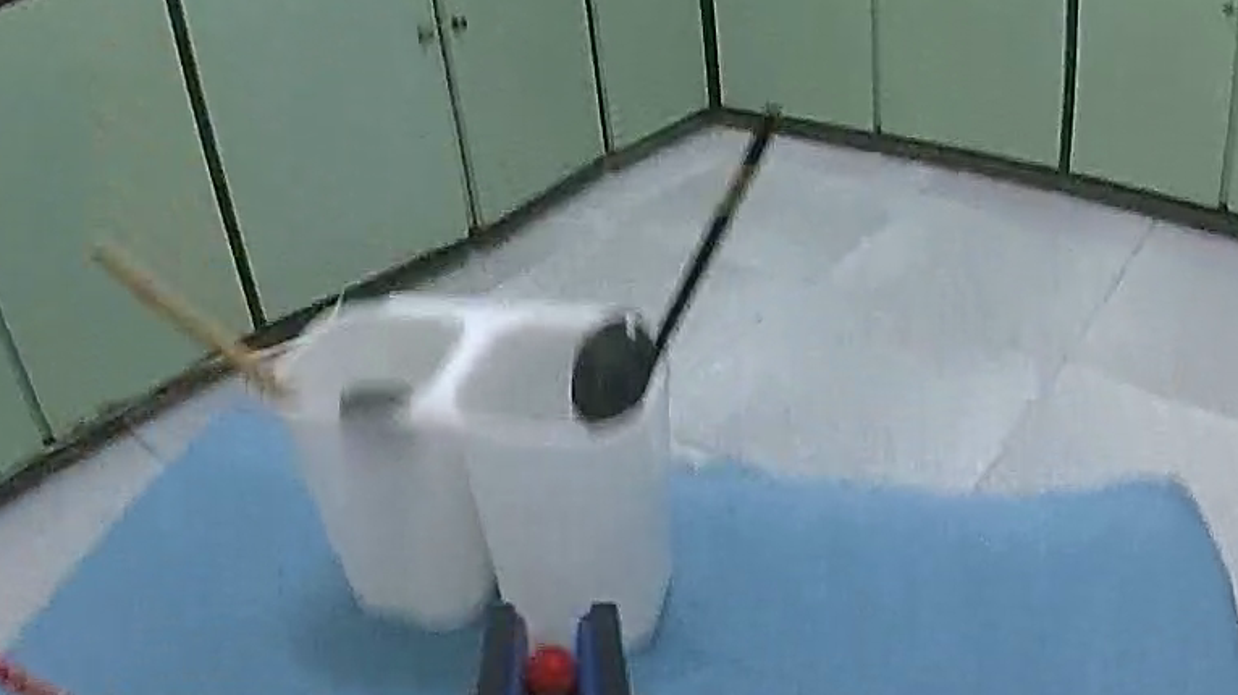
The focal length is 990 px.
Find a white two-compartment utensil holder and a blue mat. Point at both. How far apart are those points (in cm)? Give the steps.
White two-compartment utensil holder: pixel (498, 471), depth ≈ 34.7 cm
Blue mat: pixel (951, 632), depth ≈ 37.8 cm
Gap in the image plane ≈ 19.7 cm
Depth gap = 37.8 - 34.7 = 3.1 cm
Straight-line distance = √(gap in the image plane² + depth gap²) = √(19.7² + 3.1²) = 19.9 cm
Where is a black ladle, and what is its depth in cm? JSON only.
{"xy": [619, 374], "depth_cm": 36.5}
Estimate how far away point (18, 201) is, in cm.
131.1
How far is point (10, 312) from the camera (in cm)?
135.7
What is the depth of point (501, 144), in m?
1.95
